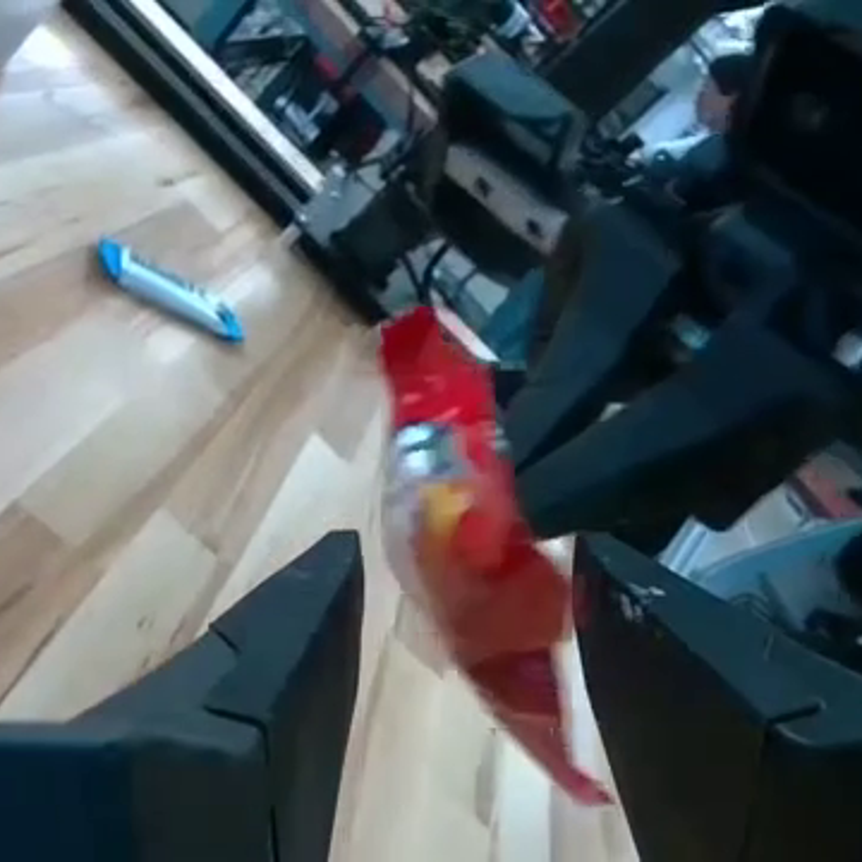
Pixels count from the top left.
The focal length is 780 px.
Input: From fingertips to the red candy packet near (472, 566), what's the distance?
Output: 9 millimetres
